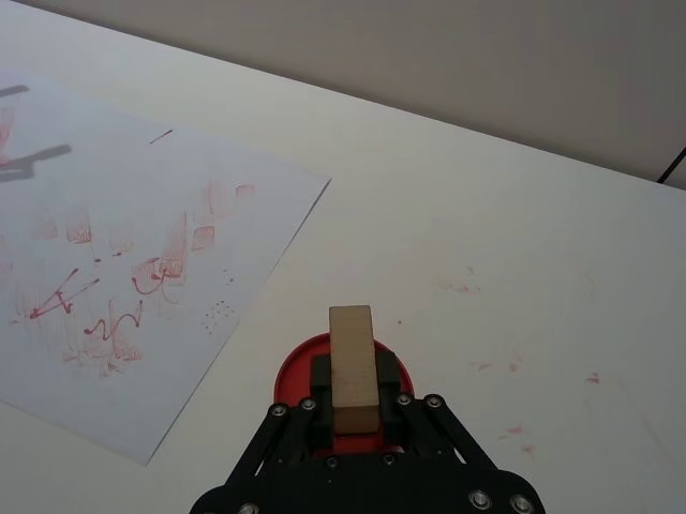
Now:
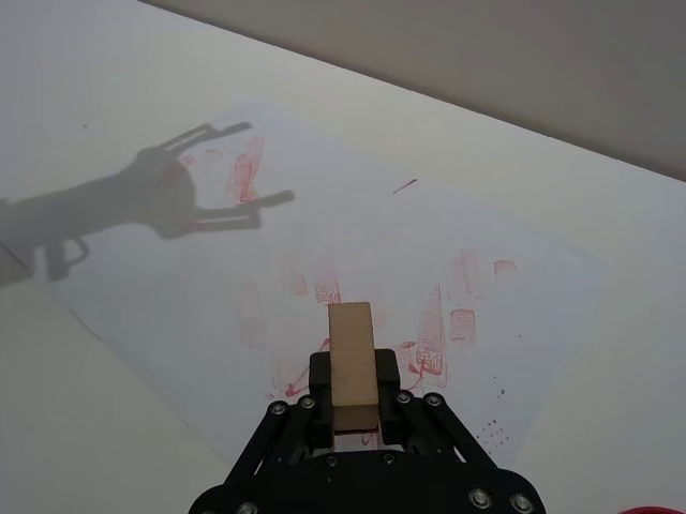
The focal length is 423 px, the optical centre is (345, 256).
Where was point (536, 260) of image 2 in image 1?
[270, 181]
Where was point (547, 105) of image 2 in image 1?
[304, 66]
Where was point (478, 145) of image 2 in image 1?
[229, 97]
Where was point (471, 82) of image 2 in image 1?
[239, 51]
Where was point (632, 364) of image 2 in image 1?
[340, 246]
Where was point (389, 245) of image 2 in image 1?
[141, 185]
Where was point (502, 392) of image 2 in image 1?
[231, 280]
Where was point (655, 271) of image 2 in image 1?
[365, 178]
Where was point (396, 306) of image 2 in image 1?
[143, 232]
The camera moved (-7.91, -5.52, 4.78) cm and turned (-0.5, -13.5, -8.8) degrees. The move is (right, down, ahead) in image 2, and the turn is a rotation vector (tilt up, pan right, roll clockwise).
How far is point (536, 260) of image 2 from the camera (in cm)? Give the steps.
Same point in image 1: (270, 181)
Lens distortion: small
Without the rotation = (270, 181) rotated by (0.5, 13.5, 8.8) degrees = (383, 175)
Parallax in x = 383 - 536 = -153 px
Pixels from centre = 383 - 345 = 38 px
Depth = (focal length × move right - pixels from centre × move ahead) / parallax = (423 × (-7.91) - 38 × 4.78) / (-153) = (-3345.93 - 181.64) / (-153) = -3527.57 / (-153) = 23.1 cm
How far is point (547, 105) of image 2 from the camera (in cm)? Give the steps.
Same point in image 1: (304, 66)
Lens distortion: small
Without the rotation = (304, 66) rotated by (0.5, 13.5, 8.8) degrees = (434, 63)
Parallax in x = 434 - 547 = -113 px
Pixels from centre = 434 - 345 = 89 px
Depth = (focal length × move right - pixels from centre × move ahead) / parallax = (423 × (-7.91) - 89 × 4.78) / (-113) = (-3345.93 - 425.42) / (-113) = -3771.35 / (-113) = 33.4 cm
